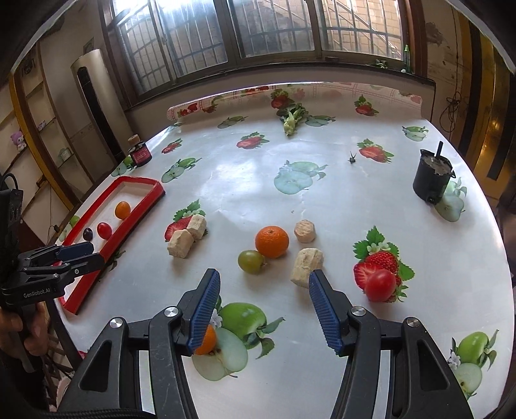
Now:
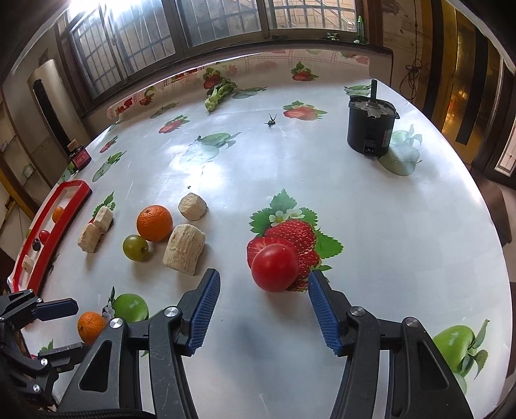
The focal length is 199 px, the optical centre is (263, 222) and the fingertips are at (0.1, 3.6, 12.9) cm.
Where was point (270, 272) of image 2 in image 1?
[382, 289]
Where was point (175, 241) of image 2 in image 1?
[307, 261]
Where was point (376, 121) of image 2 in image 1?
[438, 177]
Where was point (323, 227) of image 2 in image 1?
[402, 258]
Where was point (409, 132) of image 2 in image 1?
[457, 184]
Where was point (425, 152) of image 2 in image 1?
[467, 203]
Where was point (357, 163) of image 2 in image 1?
[421, 209]
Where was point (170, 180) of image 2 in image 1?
[269, 200]
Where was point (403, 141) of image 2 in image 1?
[452, 191]
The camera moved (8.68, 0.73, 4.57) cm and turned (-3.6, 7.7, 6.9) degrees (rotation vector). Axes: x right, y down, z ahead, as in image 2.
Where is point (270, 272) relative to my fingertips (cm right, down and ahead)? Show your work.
In image 1: (382, 289)
Lens distortion: too large to triangulate
Depth by eye ≈ 11.7 cm
Right of the camera = (x - centre x) · depth / focal length = (270 - 263) · 11.7 / 199 = 0.4 cm
Down from the camera = (y - centre y) · depth / focal length = (272 - 222) · 11.7 / 199 = 2.9 cm
From the fingertips = (right, down, depth) - fingertips = (0.4, 2.9, 11.7) - (0.1, 3.6, 12.9) = (0.3, -0.7, -1.2) cm
If I closed now, would that point be between the fingertips? yes
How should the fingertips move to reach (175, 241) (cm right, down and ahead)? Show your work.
In image 1: (307, 261)
Lens distortion: too large to triangulate
Depth by eye ≈ 14.0 cm
Right of the camera ≈ -6.7 cm
Down from the camera ≈ 1.5 cm
From the fingertips = (right, down, depth) - fingertips = (-6.7, 1.5, 14.0) - (0.1, 3.6, 12.9) = (-6.8, -2.1, 1.1) cm
If I closed now, would that point be between the fingertips? no
